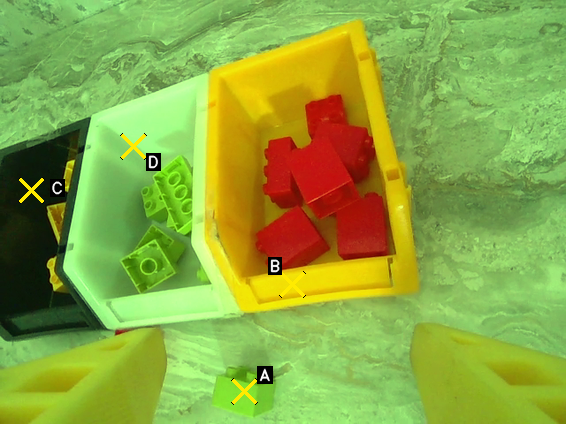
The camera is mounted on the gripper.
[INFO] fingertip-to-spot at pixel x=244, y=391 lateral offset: 0.026 meters to the left
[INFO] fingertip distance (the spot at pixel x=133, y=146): 0.300 meters
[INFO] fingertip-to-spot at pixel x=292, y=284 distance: 0.130 meters
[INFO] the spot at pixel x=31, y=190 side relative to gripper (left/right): left
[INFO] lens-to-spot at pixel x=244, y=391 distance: 0.222 meters
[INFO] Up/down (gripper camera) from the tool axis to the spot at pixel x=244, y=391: down
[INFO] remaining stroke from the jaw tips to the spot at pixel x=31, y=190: 0.264 meters
